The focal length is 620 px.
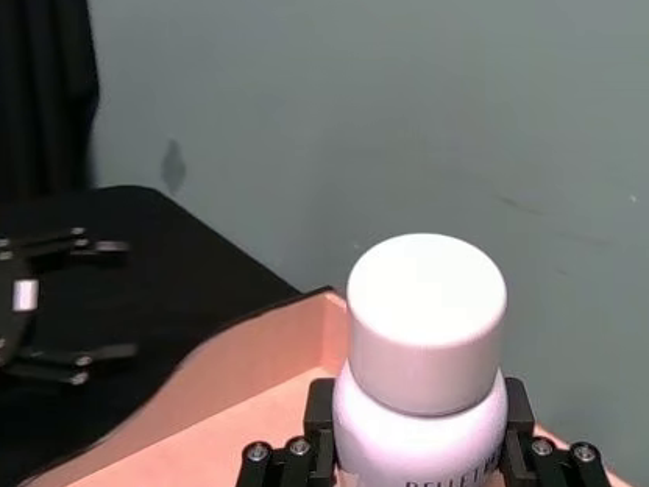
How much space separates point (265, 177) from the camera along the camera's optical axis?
658 millimetres

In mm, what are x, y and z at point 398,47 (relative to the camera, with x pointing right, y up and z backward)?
(59, 155, -474)

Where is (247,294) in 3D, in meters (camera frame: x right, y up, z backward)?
(-0.076, -0.051, -0.637)

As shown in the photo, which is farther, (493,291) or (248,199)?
(248,199)

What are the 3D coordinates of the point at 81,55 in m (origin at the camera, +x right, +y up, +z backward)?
(-0.348, 0.272, -0.907)

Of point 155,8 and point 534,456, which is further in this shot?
point 155,8

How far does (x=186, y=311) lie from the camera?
599 millimetres

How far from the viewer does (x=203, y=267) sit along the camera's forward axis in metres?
0.679

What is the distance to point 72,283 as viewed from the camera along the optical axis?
2.061 ft

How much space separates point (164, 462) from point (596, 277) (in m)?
0.280

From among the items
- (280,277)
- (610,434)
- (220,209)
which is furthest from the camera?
(220,209)

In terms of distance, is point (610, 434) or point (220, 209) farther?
point (220, 209)

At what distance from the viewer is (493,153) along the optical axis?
1.407ft

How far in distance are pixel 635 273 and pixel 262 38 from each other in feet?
1.358

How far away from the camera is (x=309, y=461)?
141mm

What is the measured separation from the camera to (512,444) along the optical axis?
142mm

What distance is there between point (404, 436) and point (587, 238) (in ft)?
0.996

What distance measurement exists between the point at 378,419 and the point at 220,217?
0.639m

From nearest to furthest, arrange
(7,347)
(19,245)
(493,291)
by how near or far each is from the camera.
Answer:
(493,291) → (7,347) → (19,245)

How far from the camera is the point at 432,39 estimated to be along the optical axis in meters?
0.446

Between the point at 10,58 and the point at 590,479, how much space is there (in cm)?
93.4

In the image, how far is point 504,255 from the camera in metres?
0.443

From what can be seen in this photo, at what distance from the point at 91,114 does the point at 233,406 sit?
742 mm
